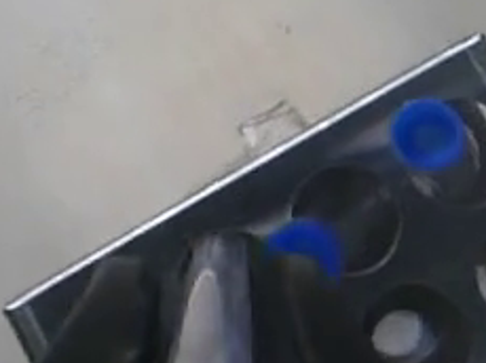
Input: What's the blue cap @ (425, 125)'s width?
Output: Maybe 1.2 cm.
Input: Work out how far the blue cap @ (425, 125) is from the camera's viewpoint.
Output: The depth is 16.9 cm.
